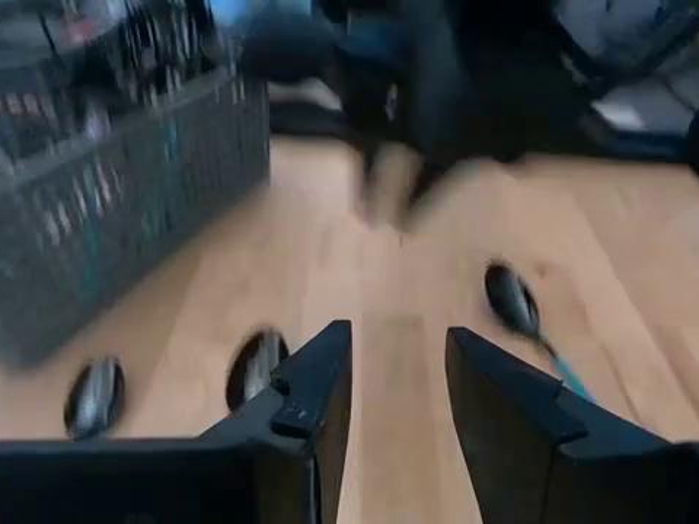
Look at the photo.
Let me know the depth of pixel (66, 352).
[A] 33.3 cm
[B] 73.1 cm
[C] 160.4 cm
[A]
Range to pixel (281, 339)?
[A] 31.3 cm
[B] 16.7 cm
[A]
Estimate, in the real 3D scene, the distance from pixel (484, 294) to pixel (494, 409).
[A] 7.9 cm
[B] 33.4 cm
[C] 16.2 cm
[B]
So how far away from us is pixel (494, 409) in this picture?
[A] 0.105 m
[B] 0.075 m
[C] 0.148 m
[B]
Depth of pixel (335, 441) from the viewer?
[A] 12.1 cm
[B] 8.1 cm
[B]
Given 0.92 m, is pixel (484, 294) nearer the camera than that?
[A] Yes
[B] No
[A]
